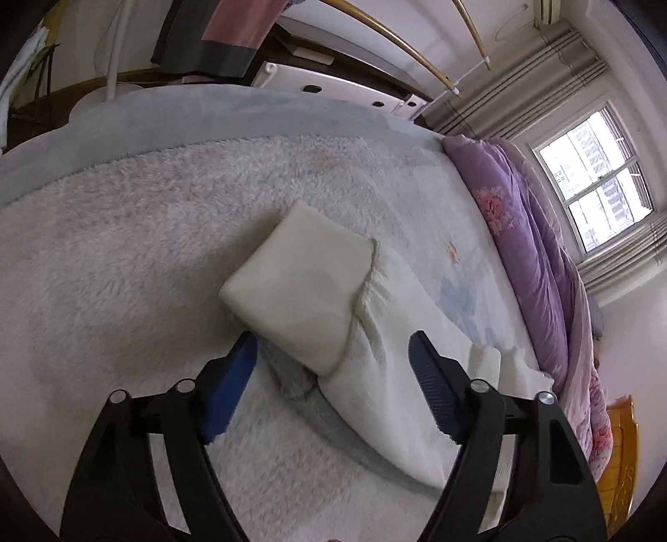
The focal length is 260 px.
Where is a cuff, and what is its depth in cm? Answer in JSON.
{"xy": [300, 288], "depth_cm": 13.5}
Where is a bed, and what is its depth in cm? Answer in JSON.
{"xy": [125, 259], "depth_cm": 10.5}
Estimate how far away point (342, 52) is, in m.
0.845
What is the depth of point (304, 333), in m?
0.125
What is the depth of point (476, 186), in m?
0.529
